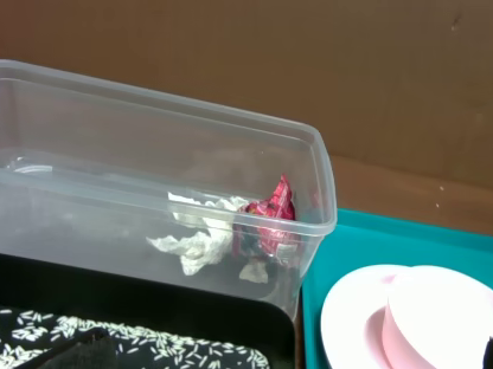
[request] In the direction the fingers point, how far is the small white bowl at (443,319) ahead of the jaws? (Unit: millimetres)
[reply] 163 mm
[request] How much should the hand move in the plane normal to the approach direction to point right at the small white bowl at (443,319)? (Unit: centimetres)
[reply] right by 11.2 cm / down by 13.4 cm
